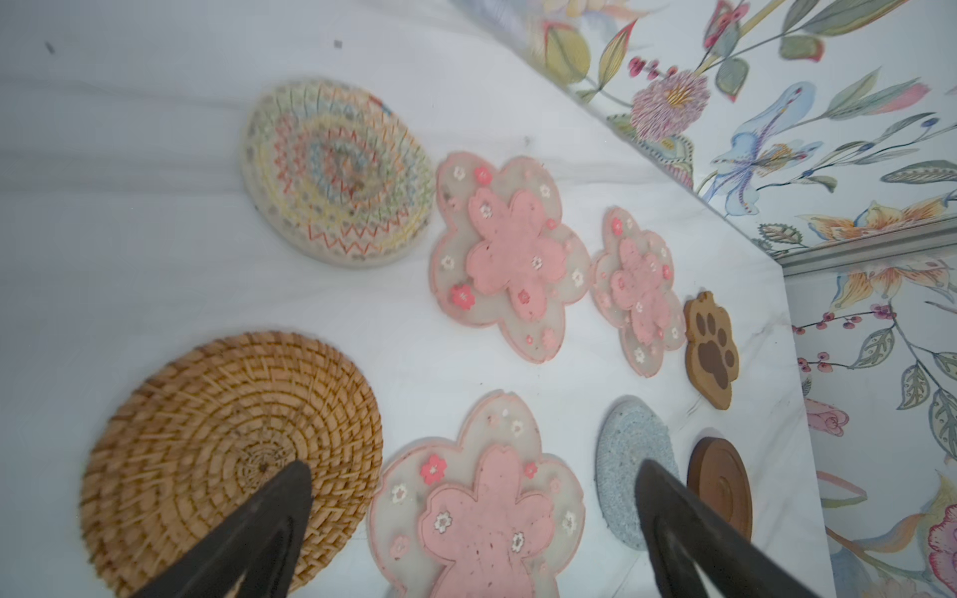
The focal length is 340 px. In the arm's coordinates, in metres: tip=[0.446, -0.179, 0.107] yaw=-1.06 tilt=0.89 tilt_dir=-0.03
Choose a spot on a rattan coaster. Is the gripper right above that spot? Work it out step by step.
Rattan coaster: at (264, 399)
Spot straight below the gripper: (368, 440)
Gap right in the picture: about -0.049 m
Gap up in the picture: about 0.021 m
Picture right, in the arm's axes = (cos(yaw), sin(yaw)) = (cos(-1.06), sin(-1.06)) = (0.489, -0.872)
Picture up, in the arm's axes = (-sin(yaw), cos(yaw)) = (0.872, 0.489)
Move = gap right * picture right + gap up * picture up = -0.049 * (0.489, -0.872) + 0.021 * (0.872, 0.489) = (-0.006, 0.053) m
New position = tip + move = (0.446, -0.179) + (-0.006, 0.053) = (0.440, -0.126) m
Distance to move = sqrt((-0.006)^2 + 0.053^2) = 0.053 m
Lined up (within 0.02 m)? 0.053 >= 0.02, so no
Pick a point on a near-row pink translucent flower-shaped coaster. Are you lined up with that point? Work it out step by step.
Near-row pink translucent flower-shaped coaster: at (633, 272)
Spot straight below the gripper: (368, 440)
Gap right in the picture: about 0.253 m
Gap up in the picture: about 0.128 m
Picture right, in the arm's axes = (cos(yaw), sin(yaw)) = (cos(-1.06), sin(-1.06)) = (0.489, -0.872)
Picture up, in the arm's axes = (-sin(yaw), cos(yaw)) = (0.872, 0.489)
Move = gap right * picture right + gap up * picture up = 0.253 * (0.489, -0.872) + 0.128 * (0.872, 0.489) = (0.235, -0.158) m
New position = tip + move = (0.446, -0.179) + (0.235, -0.158) = (0.681, -0.337) m
Distance to move = sqrt(0.235^2 + (-0.158)^2) = 0.283 m
Lined up (within 0.02 m)? 0.283 >= 0.02, so no
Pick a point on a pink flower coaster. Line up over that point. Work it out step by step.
Pink flower coaster: at (510, 260)
Spot straight below the gripper: (368, 440)
Gap right in the picture: about 0.096 m
Gap up in the picture: about 0.110 m
Picture right, in the arm's axes = (cos(yaw), sin(yaw)) = (cos(-1.06), sin(-1.06)) = (0.489, -0.872)
Picture up, in the arm's axes = (-sin(yaw), cos(yaw)) = (0.872, 0.489)
Move = gap right * picture right + gap up * picture up = 0.096 * (0.489, -0.872) + 0.110 * (0.872, 0.489) = (0.143, -0.030) m
New position = tip + move = (0.446, -0.179) + (0.143, -0.030) = (0.589, -0.209) m
Distance to move = sqrt(0.143^2 + (-0.030)^2) = 0.146 m
Lined up before moving (within 0.02 m)? 0.146 >= 0.02, so no
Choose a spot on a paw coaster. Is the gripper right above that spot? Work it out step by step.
Paw coaster: at (709, 358)
Spot straight below the gripper: (368, 440)
Gap right in the picture: about 0.379 m
Gap up in the picture: about 0.053 m
Picture right, in the arm's axes = (cos(yaw), sin(yaw)) = (cos(-1.06), sin(-1.06)) = (0.489, -0.872)
Picture up, in the arm's axes = (-sin(yaw), cos(yaw)) = (0.872, 0.489)
Move = gap right * picture right + gap up * picture up = 0.379 * (0.489, -0.872) + 0.053 * (0.872, 0.489) = (0.232, -0.305) m
New position = tip + move = (0.446, -0.179) + (0.232, -0.305) = (0.678, -0.484) m
Distance to move = sqrt(0.232^2 + (-0.305)^2) = 0.383 m
Lined up (within 0.02 m)? 0.383 >= 0.02, so no
